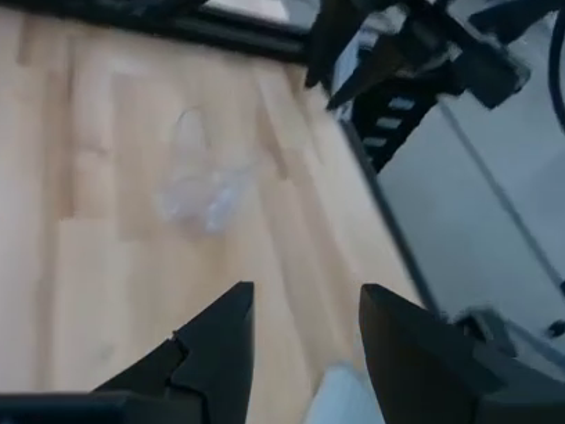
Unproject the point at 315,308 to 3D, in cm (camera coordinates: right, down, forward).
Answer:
(2.7, 8.2, 37.9)

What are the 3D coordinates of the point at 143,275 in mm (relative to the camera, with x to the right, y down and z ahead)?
(-106, 48, 337)

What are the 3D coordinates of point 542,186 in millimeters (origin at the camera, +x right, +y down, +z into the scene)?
(1350, -132, 2368)

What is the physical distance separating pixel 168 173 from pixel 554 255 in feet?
6.829

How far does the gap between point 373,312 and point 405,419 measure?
22 millimetres

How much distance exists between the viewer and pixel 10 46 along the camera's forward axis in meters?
0.433

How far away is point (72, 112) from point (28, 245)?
15.0 centimetres

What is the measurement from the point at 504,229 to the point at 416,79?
1.540 meters

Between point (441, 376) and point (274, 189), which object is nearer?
point (441, 376)

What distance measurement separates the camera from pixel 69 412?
34 millimetres

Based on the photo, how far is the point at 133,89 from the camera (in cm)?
46.3

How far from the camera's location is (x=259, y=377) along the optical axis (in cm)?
32.2

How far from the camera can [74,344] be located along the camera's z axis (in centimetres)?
28.7

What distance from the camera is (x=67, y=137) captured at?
0.391m

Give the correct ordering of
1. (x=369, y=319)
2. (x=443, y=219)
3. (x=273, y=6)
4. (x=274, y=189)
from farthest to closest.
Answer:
(x=443, y=219) > (x=273, y=6) > (x=274, y=189) > (x=369, y=319)

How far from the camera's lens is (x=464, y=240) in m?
1.836

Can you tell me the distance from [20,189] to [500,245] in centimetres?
192.8

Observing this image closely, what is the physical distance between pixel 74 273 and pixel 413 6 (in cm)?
28.4

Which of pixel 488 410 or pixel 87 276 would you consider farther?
pixel 87 276

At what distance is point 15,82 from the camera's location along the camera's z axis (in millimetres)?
407

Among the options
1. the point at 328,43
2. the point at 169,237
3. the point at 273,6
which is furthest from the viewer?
the point at 273,6

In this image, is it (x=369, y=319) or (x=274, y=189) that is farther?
(x=274, y=189)

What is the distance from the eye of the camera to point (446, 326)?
8.1 centimetres
